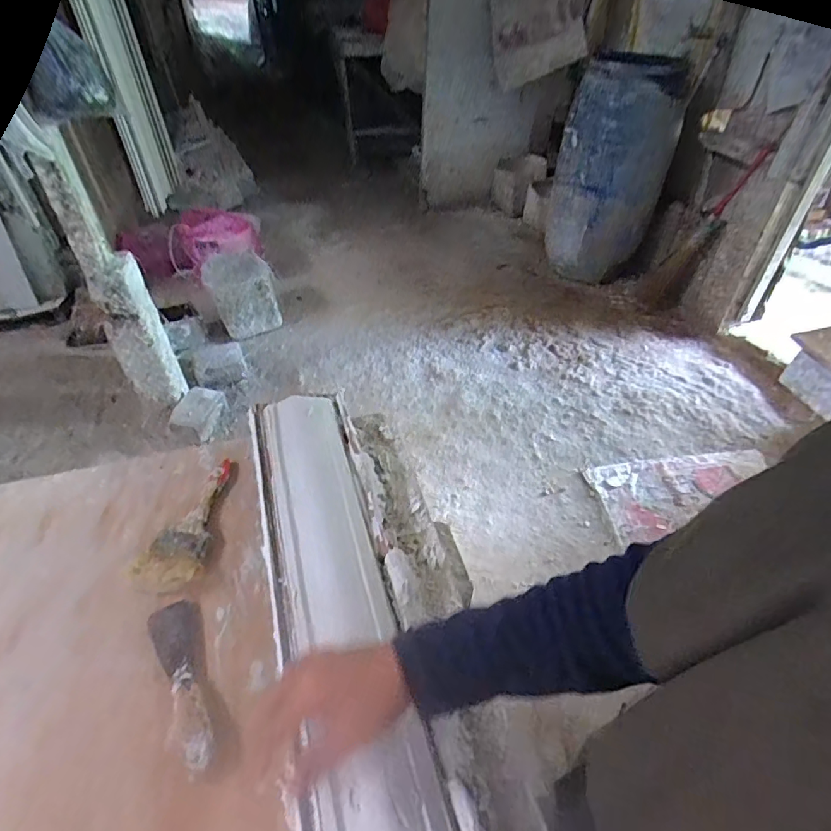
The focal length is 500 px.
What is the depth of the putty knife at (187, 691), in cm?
48.3
